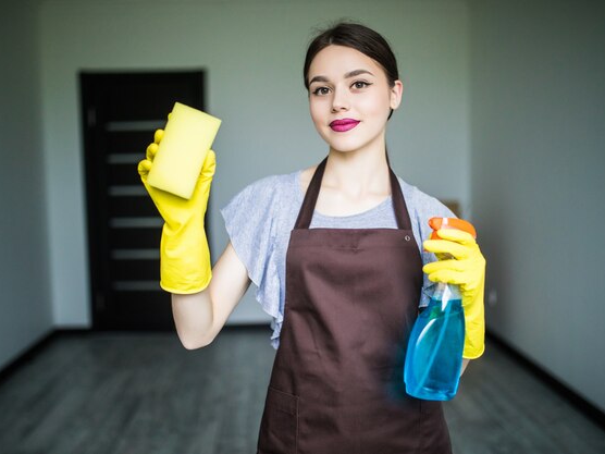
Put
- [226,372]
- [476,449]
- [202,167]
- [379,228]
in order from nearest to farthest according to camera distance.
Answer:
[202,167]
[379,228]
[476,449]
[226,372]

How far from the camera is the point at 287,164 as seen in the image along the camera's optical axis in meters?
4.09

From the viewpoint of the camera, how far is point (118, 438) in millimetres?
2426

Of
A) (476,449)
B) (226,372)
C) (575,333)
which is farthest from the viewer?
(226,372)

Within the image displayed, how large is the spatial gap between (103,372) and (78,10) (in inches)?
103

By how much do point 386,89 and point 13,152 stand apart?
3.12 meters

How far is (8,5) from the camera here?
10.9 ft

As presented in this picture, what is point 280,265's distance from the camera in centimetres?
97

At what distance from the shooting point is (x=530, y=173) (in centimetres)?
315

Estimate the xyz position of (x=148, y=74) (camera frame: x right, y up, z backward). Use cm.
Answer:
(-115, 113, -393)

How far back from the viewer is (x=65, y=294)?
13.5 feet

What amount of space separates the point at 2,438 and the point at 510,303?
2957 millimetres

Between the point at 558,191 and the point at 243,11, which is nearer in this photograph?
the point at 558,191

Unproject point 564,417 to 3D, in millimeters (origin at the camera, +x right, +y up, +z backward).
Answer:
(1284, -935, -2603)

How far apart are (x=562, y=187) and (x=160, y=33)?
2.96m

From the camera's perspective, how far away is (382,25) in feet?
13.1

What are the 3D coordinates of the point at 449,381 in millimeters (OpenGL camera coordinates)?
(233, -244, -836)

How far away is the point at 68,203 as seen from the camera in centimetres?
404

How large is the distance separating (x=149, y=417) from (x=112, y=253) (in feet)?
5.94

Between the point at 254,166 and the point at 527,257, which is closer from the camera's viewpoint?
the point at 527,257

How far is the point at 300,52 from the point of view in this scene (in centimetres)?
400

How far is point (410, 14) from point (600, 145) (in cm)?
204

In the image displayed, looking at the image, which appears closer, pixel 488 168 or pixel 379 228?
pixel 379 228
